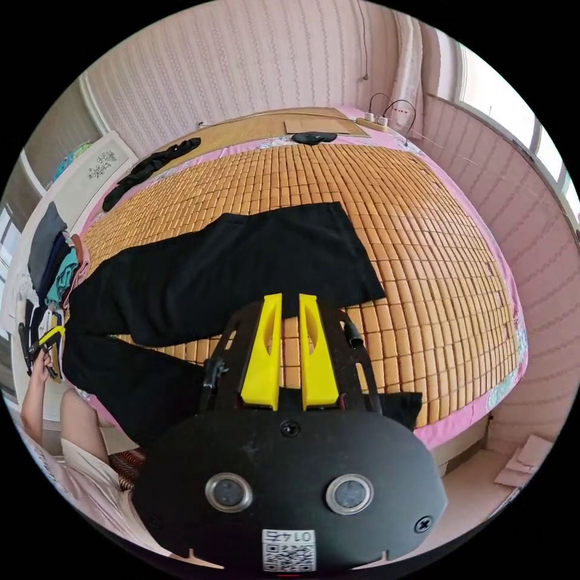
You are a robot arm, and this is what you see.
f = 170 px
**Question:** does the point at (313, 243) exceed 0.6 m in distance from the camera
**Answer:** No.

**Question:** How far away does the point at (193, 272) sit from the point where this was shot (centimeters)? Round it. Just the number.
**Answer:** 28

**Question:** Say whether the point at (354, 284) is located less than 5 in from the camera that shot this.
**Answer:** No.

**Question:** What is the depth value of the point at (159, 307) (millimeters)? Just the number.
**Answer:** 257

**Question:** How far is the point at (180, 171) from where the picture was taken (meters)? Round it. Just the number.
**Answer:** 0.50

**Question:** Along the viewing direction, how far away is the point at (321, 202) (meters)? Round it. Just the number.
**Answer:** 0.31

